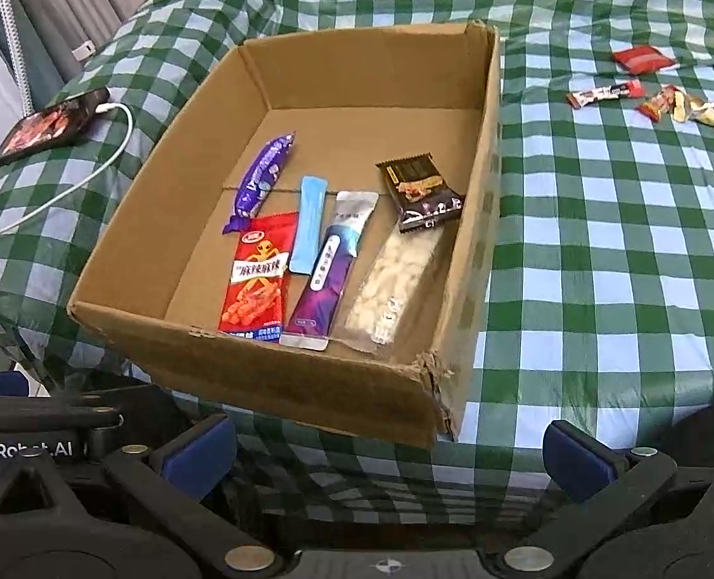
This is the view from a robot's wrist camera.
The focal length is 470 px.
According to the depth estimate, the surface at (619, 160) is 16.3 in from the camera.
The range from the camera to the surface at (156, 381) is 15.7 in.
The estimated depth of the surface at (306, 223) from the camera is 16.2 in.
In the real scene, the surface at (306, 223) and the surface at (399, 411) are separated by 8.0 in, point to point.
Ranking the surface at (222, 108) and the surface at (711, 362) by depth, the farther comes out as the surface at (222, 108).
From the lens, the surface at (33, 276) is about 13.6 in away.
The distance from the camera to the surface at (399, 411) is 10.7 in.
